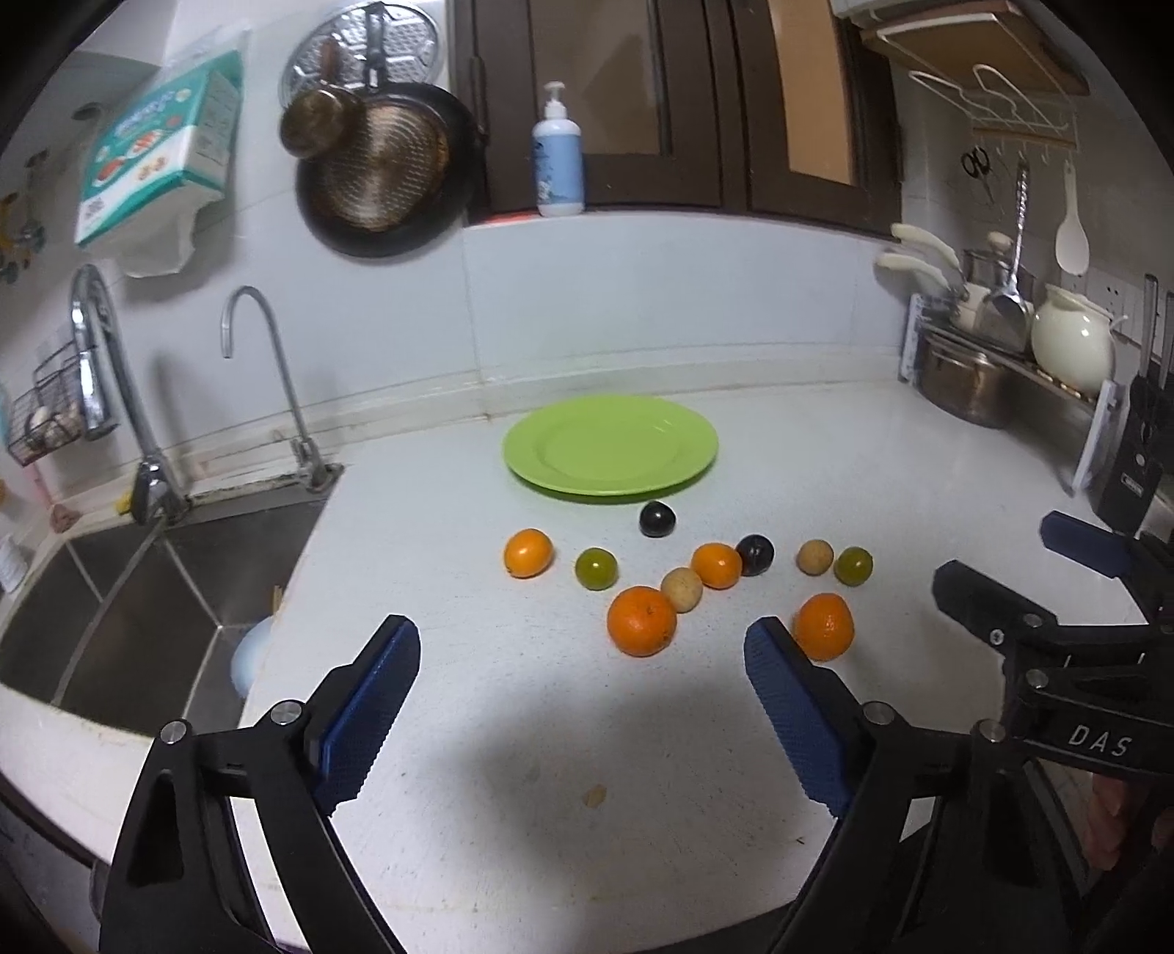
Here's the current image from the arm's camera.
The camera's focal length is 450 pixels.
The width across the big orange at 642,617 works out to 1.5 inches.
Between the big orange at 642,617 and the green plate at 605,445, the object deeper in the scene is the green plate.
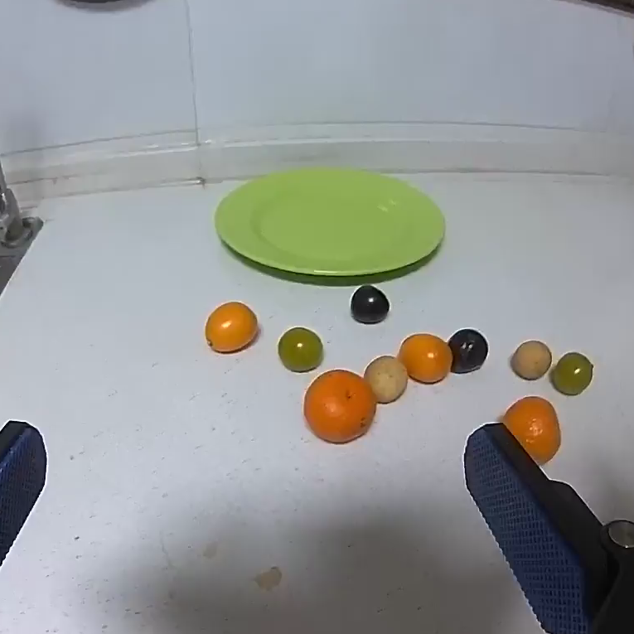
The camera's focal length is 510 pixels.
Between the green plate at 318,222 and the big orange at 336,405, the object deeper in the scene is the green plate.
